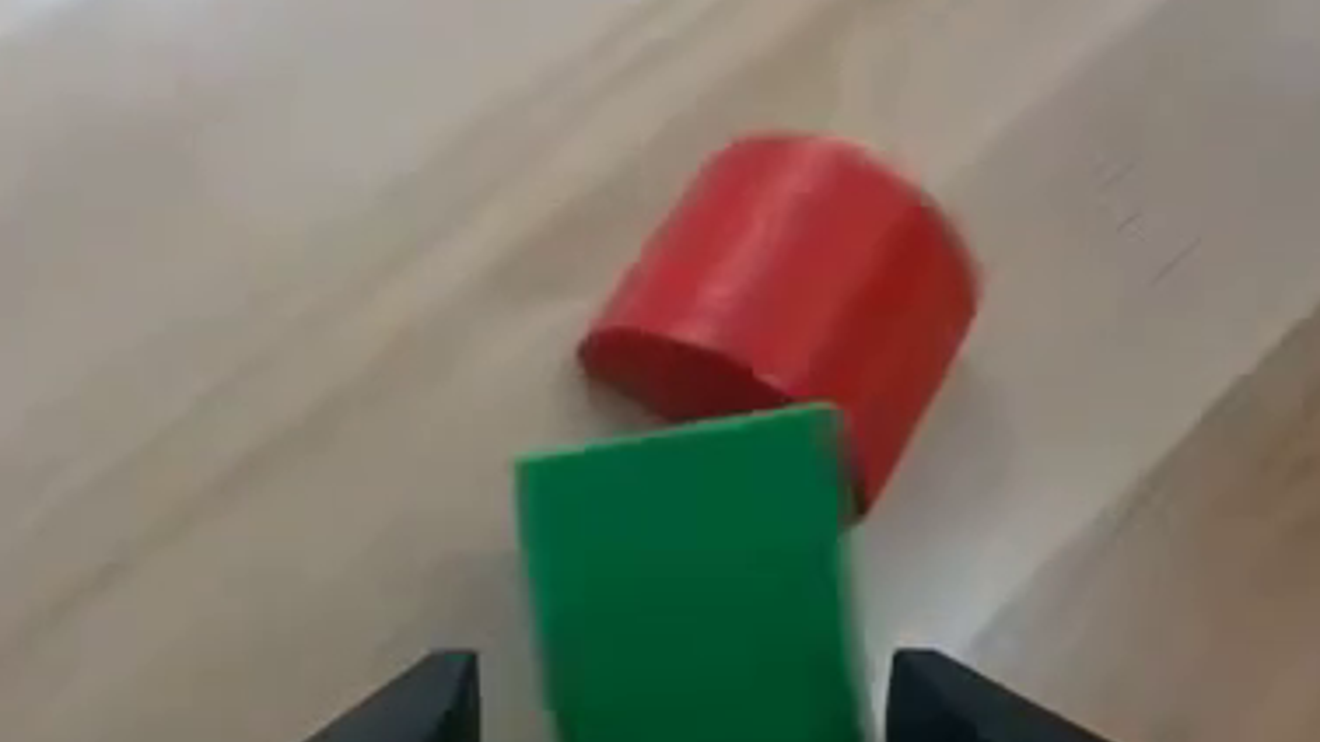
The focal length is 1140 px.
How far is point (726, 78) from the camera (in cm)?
14.9
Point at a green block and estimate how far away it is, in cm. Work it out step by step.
Location: (681, 519)
Opposite edges: (539, 654), (847, 606)
Span in pixels = sqrt((847 - 539)^2 + (654 - 606)^2) = 312 px
Actual span ≈ 2.8 cm
Distance from the camera = focal length * actual span / span in pixels = 1140 * 2.8 / 312 = 10.2 cm
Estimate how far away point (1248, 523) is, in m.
0.137
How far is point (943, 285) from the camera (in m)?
0.126
